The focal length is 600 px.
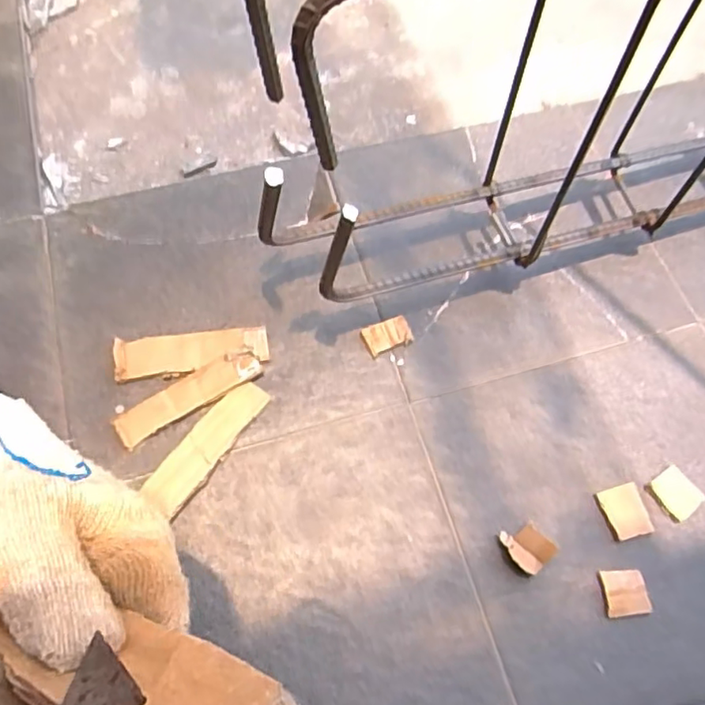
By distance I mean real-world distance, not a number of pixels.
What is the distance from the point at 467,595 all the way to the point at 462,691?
0.222 feet

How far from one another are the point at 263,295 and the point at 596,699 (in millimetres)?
437

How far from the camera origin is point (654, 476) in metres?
0.520

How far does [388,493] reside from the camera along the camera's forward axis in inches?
19.96

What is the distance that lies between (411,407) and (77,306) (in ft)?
1.110

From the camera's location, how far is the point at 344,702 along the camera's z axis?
44.7cm

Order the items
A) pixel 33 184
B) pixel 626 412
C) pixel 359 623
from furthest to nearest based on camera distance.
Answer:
pixel 33 184 > pixel 626 412 > pixel 359 623

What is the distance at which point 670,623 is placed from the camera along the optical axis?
47.0cm

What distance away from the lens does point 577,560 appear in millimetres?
491

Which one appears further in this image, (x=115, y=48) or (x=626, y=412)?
(x=115, y=48)

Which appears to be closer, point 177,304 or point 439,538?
point 439,538

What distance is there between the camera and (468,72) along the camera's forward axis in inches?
28.69

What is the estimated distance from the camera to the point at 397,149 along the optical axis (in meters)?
0.665

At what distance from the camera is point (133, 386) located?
0.544 meters

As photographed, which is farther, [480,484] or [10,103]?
[10,103]

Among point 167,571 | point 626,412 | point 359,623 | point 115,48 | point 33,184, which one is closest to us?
point 167,571

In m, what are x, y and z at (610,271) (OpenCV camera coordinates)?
(0.261, -0.082, 0.608)

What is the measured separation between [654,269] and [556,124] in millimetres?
210

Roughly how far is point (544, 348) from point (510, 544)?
0.188m

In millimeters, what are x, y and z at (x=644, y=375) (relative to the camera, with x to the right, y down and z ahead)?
(274, 21, 563)

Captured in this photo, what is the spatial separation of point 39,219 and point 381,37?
46.1cm

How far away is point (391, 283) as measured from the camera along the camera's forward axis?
1.716 feet

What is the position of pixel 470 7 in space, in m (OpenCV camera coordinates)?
(0.144, -0.421, 0.733)
